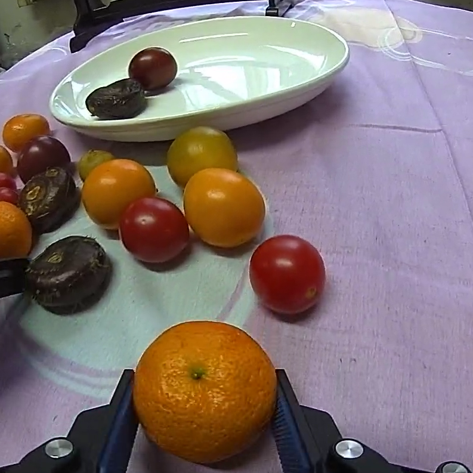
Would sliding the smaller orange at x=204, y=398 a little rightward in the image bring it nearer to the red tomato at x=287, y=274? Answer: Yes.
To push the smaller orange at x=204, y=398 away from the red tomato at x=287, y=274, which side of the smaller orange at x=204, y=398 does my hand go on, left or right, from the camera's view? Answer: Right.
